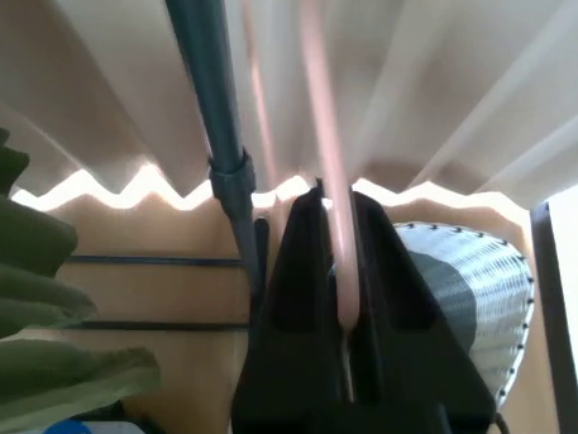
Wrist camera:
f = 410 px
<question>Which of these two is further from the camera: the point at [564, 222], the point at [70, 137]?</question>
<answer>the point at [564, 222]</answer>
<question>The point at [505, 176] and the point at [73, 47]: which one is nearer to the camera?</question>
<answer>the point at [73, 47]</answer>
<question>Estimate how far from the lens the point at [560, 263] is. Use inches. Round it.</question>
<answer>41 inches</answer>
<question>From the camera, how far is the point at [512, 186] in inches? Round it.</question>
<answer>44 inches</answer>
<question>Compute the depth of the point at [15, 123] in camera coordinates. Use inches. Round it.</question>
<answer>26 inches</answer>
